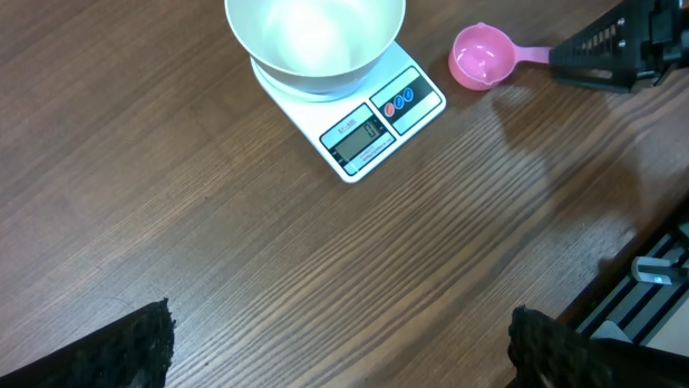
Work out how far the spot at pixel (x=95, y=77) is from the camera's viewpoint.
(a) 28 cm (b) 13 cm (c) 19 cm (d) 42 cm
d
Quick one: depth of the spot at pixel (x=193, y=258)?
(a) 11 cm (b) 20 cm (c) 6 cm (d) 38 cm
d
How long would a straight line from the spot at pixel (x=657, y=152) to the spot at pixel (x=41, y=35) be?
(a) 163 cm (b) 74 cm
b
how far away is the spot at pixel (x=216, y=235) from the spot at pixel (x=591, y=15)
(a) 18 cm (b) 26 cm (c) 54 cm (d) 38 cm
c
